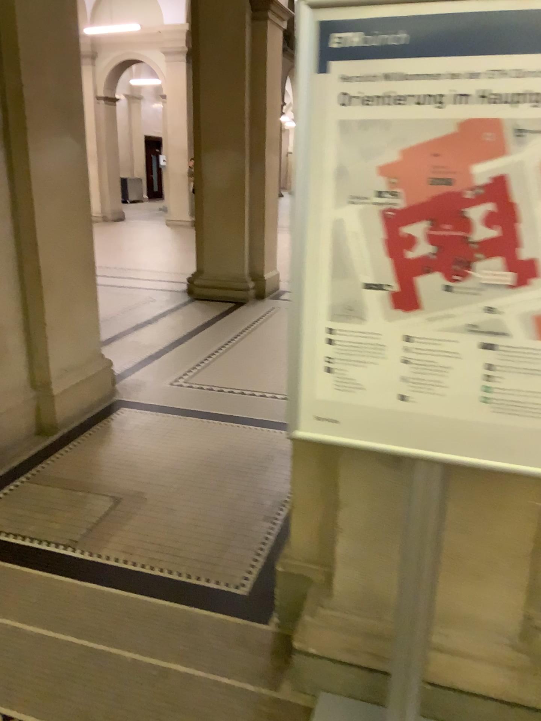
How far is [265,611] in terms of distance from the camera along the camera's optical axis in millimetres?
2127

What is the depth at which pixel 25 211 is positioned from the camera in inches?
126

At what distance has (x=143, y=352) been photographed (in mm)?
4953

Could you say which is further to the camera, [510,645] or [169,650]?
[169,650]

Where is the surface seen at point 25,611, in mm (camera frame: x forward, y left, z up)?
(2123, 866, -918)

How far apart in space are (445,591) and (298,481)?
0.52 metres

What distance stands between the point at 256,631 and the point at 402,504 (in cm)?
81

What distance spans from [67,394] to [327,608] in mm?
2339

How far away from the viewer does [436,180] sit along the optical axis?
1089mm

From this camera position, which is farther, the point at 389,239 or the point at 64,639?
the point at 64,639

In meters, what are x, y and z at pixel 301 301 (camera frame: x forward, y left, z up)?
(1.25, -0.07, 0.11)

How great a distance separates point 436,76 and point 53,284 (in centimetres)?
282

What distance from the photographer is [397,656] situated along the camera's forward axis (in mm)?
1444

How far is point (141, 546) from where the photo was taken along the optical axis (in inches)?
97.9

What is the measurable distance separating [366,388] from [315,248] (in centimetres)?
31

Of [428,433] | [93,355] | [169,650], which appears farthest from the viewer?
[93,355]

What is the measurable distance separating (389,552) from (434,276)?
0.90 m

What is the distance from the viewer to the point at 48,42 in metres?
3.11

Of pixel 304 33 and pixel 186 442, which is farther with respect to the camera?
pixel 186 442

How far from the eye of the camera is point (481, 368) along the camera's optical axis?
1.16 m

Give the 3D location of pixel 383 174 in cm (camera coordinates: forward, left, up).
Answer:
(112, -21, 33)

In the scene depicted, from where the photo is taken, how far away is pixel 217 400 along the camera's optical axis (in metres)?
4.05

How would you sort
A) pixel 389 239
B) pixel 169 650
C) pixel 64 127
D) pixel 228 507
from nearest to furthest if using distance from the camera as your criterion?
pixel 389 239
pixel 169 650
pixel 228 507
pixel 64 127
